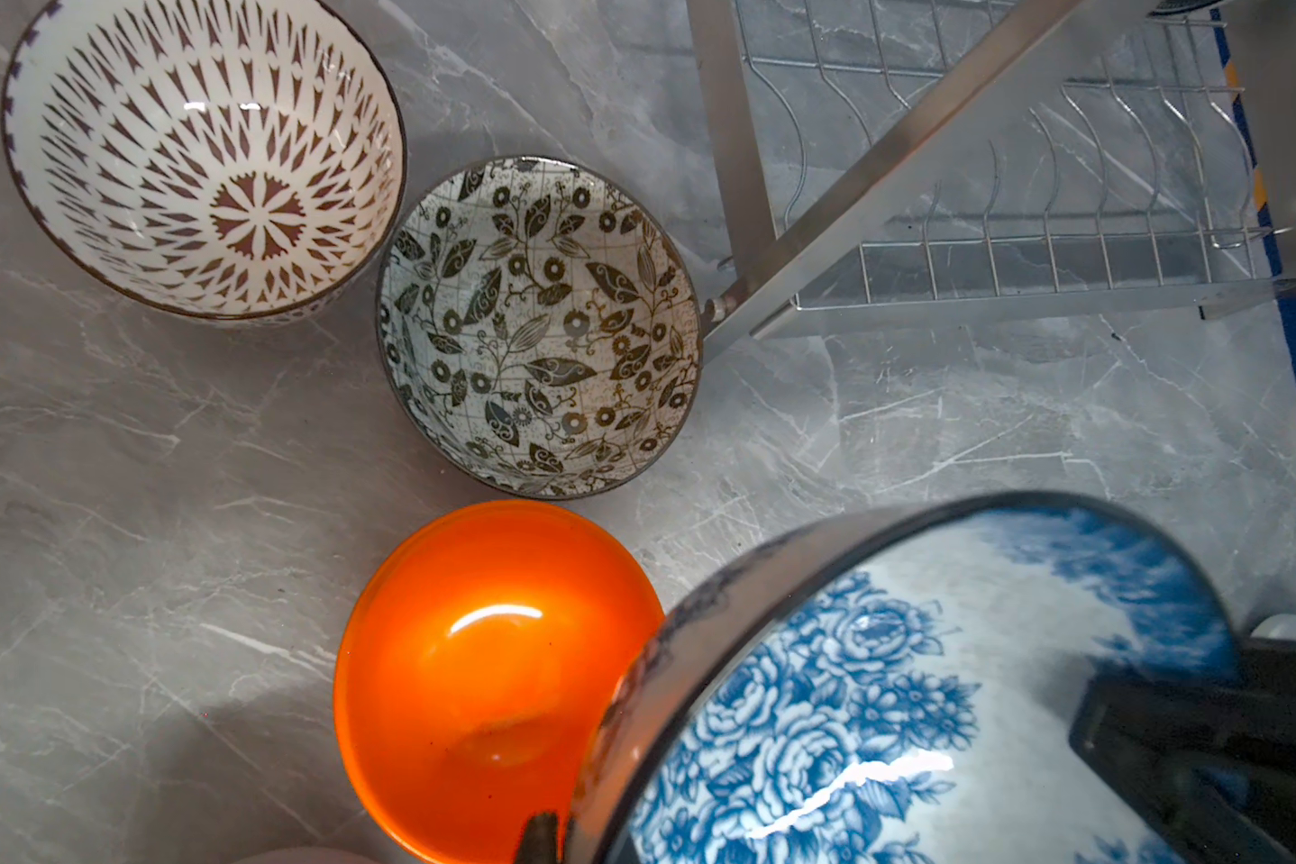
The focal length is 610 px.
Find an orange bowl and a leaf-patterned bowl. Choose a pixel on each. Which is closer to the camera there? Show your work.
Orange bowl: at (506, 616), depth: about 23.1 cm
Leaf-patterned bowl: at (536, 294), depth: about 25.7 cm
Depths: 23.1 < 25.7
Answer: orange bowl
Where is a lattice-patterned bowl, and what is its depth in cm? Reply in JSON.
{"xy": [205, 150], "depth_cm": 22.7}
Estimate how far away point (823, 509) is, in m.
0.301
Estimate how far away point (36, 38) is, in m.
0.180
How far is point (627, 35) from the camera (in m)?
0.300
